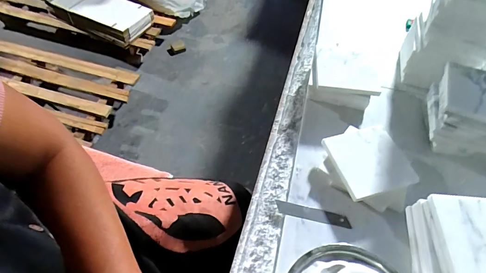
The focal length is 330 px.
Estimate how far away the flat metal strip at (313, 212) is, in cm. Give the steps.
Opposite edges: (277, 206), (349, 222)
True size ~ 10.1 cm
Size in the image = sqrt((349 - 277)**2 + (222 - 206)**2) = 74 px
Distance = focal length * true size / size in the image = 330 * 10.1 / 74 = 45.0 cm
